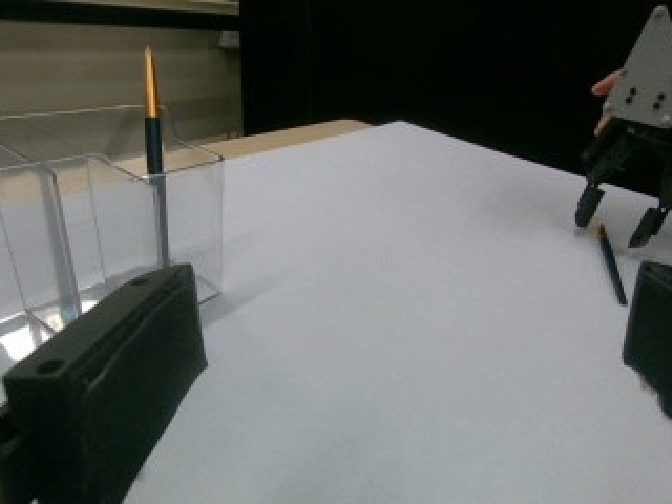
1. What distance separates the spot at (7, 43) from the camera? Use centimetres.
Somewhere near 122.7 cm.
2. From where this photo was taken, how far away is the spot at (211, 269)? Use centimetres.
The depth is 26.7 cm.
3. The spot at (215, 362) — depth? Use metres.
Around 0.235 m.
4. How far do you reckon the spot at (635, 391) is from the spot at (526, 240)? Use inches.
It comes to 7.2 in.
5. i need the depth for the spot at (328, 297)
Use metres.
0.296 m, roughly.
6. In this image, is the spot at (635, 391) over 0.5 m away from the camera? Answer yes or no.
no
